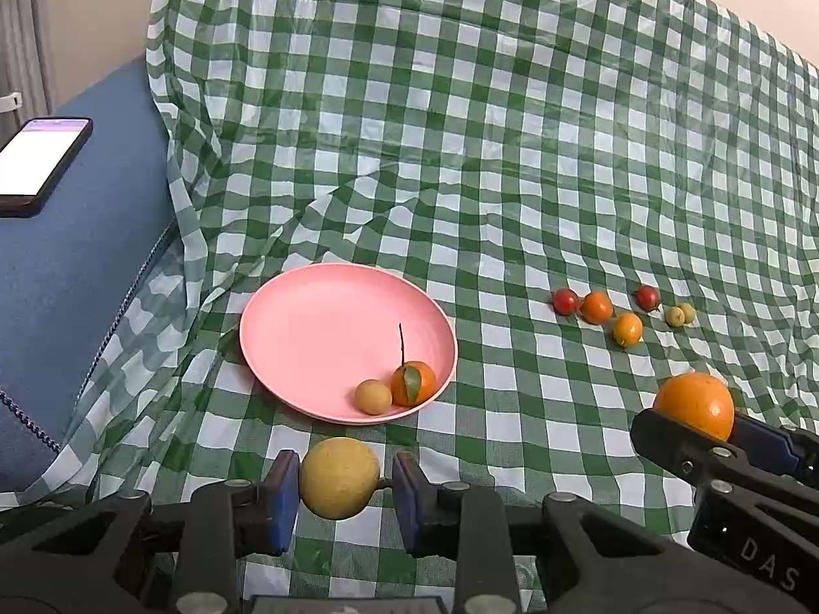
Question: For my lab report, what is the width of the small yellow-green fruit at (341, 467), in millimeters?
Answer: 22

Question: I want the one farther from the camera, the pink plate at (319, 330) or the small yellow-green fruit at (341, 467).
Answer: pink plate

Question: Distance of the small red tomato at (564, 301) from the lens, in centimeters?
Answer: 53.3

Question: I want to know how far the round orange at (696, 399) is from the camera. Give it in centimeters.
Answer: 15.5

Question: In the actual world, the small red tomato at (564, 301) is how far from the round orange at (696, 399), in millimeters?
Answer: 401

